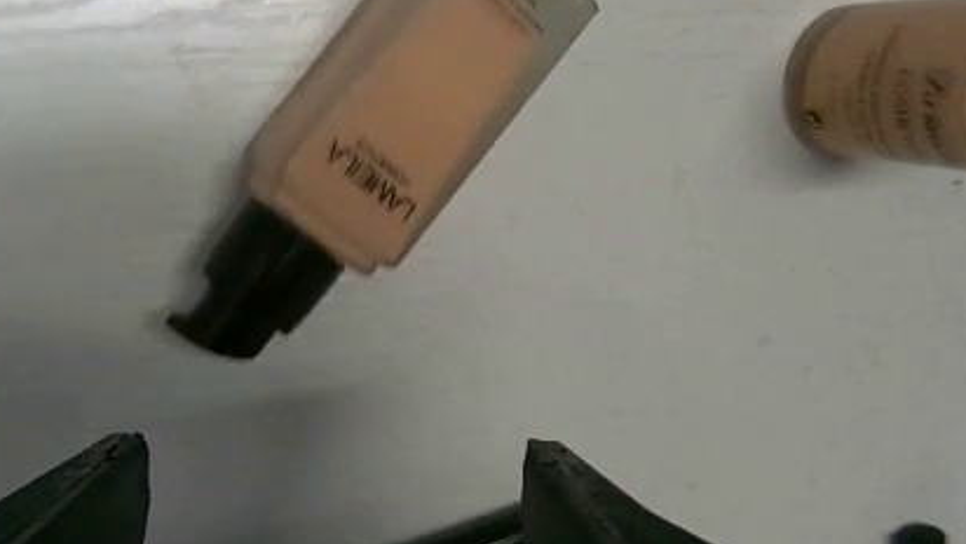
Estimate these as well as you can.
If the camera image is displayed rotated a half-turn, which side, right or left, would the dark cap near (x=270, y=270) be on relative to the tan bottle near (x=472, y=12)?
Options: left | right
=> right
Trading the positions of the tan bottle near (x=472, y=12) and the dark cap near (x=270, y=270), which of them, the tan bottle near (x=472, y=12) or the dark cap near (x=270, y=270), moves to the right?
Options: the tan bottle | the dark cap
=> the dark cap
